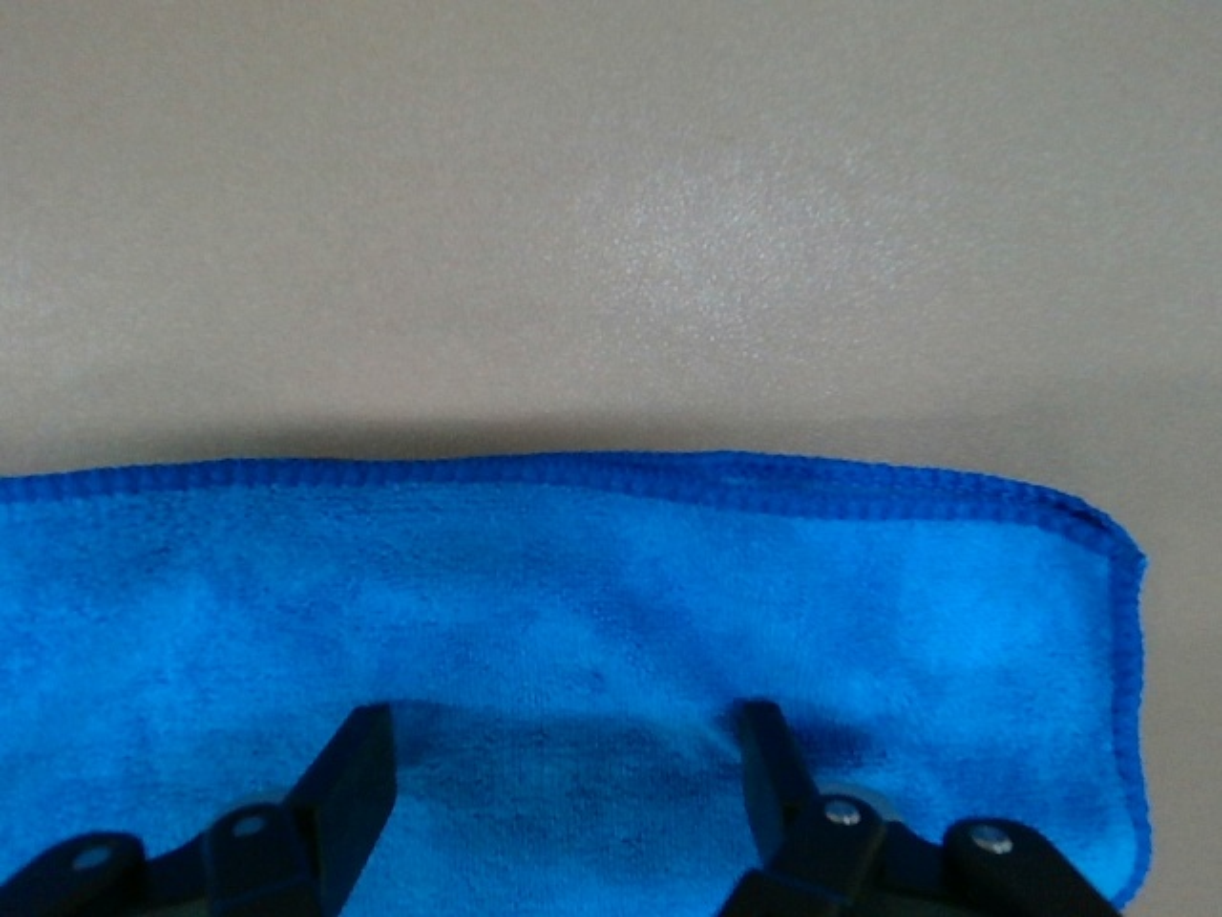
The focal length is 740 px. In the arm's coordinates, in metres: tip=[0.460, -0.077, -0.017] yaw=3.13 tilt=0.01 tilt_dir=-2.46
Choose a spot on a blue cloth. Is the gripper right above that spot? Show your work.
Blue cloth: at (562, 616)
Going straight down, the gripper lands at: (567, 730)
Gap right in the picture ~ 0.001 m
Gap up in the picture ~ 0.032 m
Picture right, in the arm's axes = (cos(yaw), sin(yaw)) = (cos(3.13), sin(3.13)) = (-1.000, 0.012)
Picture up, in the arm's axes = (-sin(yaw), cos(yaw)) = (-0.012, -1.000)
Move = gap right * picture right + gap up * picture up = 0.001 * (-1.000, 0.012) + 0.032 * (-0.012, -1.000) = (-0.001, -0.032) m
Target = tip + move = (0.460, -0.077) + (-0.001, -0.032) = (0.459, -0.109) m
Distance to move = sqrt((-0.001)**2 + (-0.032)**2) = 0.032 m
Lined up (within 0.02 m)? 0.032 >= 0.02, so no
